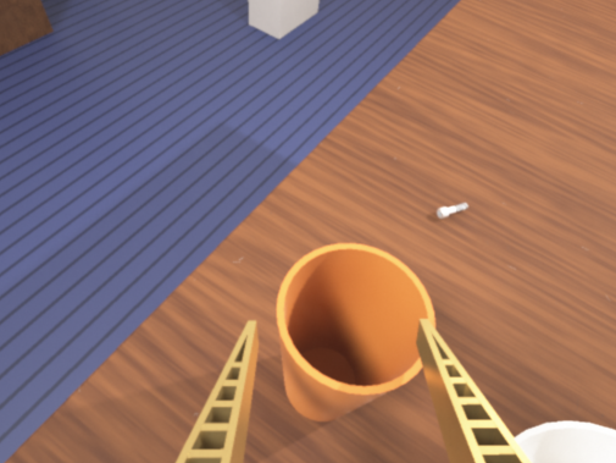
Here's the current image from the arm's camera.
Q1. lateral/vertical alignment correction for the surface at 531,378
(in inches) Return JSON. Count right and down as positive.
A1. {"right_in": 5.6, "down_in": 4.4}

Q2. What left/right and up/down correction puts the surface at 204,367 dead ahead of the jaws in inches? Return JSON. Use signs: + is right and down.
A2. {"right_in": -3.1, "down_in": 3.5}

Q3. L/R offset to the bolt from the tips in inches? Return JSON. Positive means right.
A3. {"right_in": 4.3}

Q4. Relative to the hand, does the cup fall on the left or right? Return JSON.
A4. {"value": "right"}

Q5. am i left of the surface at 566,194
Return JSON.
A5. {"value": true}

